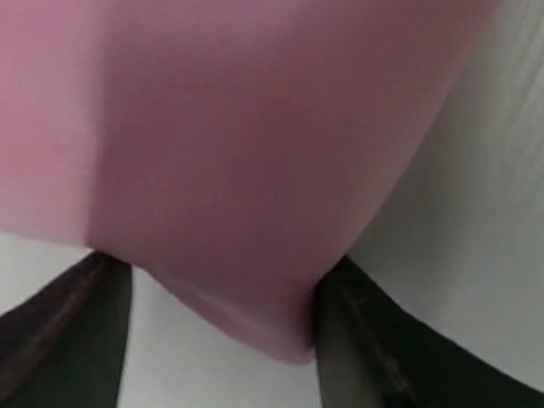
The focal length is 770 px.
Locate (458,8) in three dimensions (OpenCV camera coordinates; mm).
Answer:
(28, -30, 117)

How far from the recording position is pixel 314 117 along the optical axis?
0.414 feet

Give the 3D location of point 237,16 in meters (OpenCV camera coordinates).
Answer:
(-0.005, -0.029, 0.119)

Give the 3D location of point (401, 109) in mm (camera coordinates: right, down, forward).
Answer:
(21, -15, 126)

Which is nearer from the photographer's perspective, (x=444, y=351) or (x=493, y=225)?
(x=444, y=351)

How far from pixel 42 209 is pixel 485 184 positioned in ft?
0.269

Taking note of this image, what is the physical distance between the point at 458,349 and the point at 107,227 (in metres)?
0.073

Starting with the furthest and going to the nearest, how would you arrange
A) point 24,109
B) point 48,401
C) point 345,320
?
point 24,109, point 345,320, point 48,401

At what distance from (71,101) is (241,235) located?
38mm

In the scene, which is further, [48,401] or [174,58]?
[174,58]

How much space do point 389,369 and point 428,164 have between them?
0.188 ft

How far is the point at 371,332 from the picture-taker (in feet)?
0.330

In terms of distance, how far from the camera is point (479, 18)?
120 mm

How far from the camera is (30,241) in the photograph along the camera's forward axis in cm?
16.4

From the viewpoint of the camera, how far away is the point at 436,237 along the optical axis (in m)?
0.144

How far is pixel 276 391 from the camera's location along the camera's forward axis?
6.65 inches

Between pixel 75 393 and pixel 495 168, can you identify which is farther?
pixel 495 168

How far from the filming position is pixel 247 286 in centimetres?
14.4

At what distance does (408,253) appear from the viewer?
0.147m

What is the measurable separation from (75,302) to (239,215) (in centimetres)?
3.6

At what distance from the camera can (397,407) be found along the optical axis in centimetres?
7.7

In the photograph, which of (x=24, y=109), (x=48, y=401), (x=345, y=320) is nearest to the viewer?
(x=48, y=401)
